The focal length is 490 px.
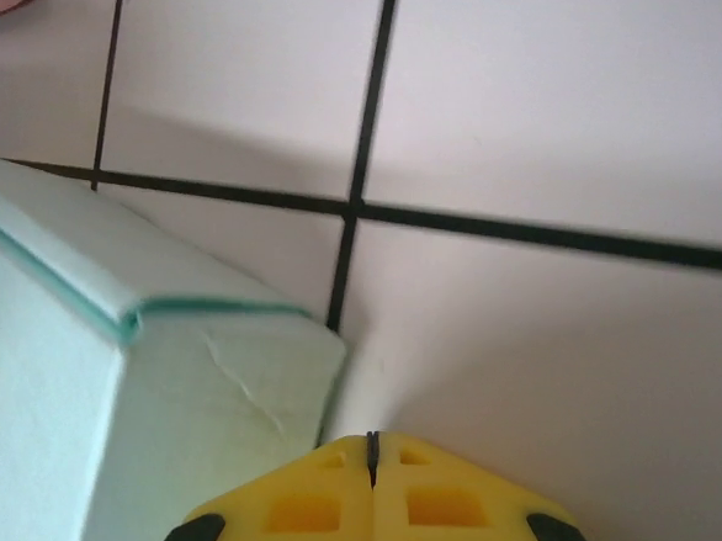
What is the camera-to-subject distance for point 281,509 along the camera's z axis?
0.226 ft

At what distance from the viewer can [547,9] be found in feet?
0.274

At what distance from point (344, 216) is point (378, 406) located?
40 millimetres

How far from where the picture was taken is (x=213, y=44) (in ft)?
0.420

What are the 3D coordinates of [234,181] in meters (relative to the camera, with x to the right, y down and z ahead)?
(-0.031, -0.022, 0.121)

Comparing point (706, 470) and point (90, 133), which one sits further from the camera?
point (90, 133)

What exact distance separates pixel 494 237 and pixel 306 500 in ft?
0.174

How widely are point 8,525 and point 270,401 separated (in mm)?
57

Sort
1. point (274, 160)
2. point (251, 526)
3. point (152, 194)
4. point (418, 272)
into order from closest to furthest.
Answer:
1. point (251, 526)
2. point (418, 272)
3. point (274, 160)
4. point (152, 194)

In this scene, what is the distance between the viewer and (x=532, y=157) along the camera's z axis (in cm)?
8.4

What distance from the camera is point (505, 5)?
0.087 metres

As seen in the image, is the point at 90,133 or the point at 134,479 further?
the point at 90,133

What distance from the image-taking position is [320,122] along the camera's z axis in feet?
0.355

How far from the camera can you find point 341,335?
0.335ft

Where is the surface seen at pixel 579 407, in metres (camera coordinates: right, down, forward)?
(0.035, 0.022, 0.077)

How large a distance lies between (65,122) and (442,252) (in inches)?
5.73

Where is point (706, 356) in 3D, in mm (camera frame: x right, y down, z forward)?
(50, 12, 69)

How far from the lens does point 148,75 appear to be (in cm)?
14.3

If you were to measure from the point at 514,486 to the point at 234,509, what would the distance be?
39 mm

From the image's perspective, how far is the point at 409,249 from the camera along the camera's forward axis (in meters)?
0.095

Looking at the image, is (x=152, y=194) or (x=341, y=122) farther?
(x=152, y=194)

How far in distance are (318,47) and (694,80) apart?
7.3 cm

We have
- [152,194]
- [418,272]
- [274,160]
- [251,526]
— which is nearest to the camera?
[251,526]
